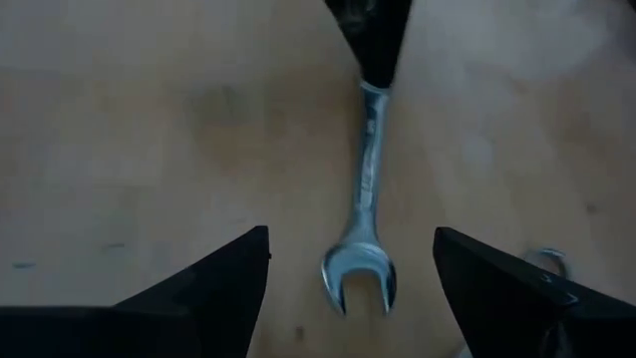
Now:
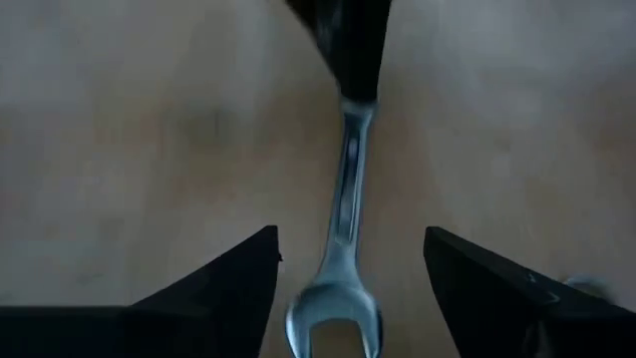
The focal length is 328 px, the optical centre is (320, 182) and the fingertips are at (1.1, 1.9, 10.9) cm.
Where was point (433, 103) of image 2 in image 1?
[427, 91]
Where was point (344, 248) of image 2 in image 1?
[364, 215]
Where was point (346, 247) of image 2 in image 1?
[366, 213]
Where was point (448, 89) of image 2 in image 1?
[439, 79]
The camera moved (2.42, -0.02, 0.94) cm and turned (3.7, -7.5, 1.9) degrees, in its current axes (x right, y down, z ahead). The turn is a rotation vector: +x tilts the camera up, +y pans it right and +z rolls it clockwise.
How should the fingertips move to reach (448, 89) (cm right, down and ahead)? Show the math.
Match in image 1: (439, 79)
Lens distortion: small
Corrected for the turn = (439, 79) rotated by (-3.7, 7.5, -1.9) degrees = (484, 92)
Disparity in x = 484 - 448 = 36 px
Pixels from centre = 484 - 320 = 164 px
Depth = (focal length × move right - pixels from centre × move ahead) / disparity = (328 × 2.42 - 164 × 0.94) / 36 = (793.76 - 154.16) / 36 = 639.6 / 36 = 17.8 cm
Right of the camera ≈ 7.1 cm
Down from the camera ≈ -5.1 cm
Offset = (right, down, depth) - fingertips = (7.1, -5.1, 17.8) - (1.1, 1.9, 10.9) = (6.0, -7.0, 6.9) cm
Between the fingers? no
